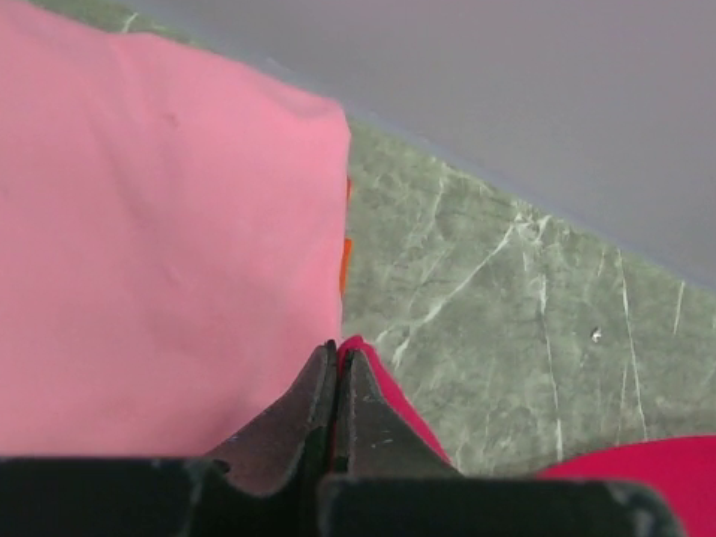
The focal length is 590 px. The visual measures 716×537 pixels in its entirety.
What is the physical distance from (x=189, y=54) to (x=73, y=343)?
15.8 cm

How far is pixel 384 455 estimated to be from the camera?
81 millimetres

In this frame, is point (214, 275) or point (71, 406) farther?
point (214, 275)

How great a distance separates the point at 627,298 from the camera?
0.50 metres

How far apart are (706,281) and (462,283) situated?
0.985 feet

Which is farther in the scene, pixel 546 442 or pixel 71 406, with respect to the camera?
pixel 546 442

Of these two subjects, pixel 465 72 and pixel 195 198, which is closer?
pixel 195 198

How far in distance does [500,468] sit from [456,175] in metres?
0.21

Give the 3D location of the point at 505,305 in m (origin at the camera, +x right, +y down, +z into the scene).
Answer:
(0.108, 0.027, 0.424)

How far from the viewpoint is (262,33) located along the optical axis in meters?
0.36

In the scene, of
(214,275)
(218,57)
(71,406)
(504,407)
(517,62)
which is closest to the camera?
(71,406)

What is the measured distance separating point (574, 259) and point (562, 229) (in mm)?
27

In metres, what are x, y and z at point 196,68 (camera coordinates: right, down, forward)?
(-0.083, -0.103, 0.305)

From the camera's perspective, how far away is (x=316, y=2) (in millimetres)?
337

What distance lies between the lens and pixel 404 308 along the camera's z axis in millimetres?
378

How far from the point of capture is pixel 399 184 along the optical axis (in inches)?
16.06

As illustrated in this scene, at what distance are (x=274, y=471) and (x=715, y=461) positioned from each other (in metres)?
0.53

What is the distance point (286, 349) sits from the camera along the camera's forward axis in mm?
282

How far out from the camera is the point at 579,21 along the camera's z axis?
0.32 metres

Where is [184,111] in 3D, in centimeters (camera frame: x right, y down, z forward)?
(-8.6, -7.7, 29.3)

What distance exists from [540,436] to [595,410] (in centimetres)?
6.4

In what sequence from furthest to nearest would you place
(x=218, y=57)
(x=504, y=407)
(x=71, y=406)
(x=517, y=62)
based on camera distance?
1. (x=504, y=407)
2. (x=517, y=62)
3. (x=218, y=57)
4. (x=71, y=406)

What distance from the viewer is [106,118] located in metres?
0.28
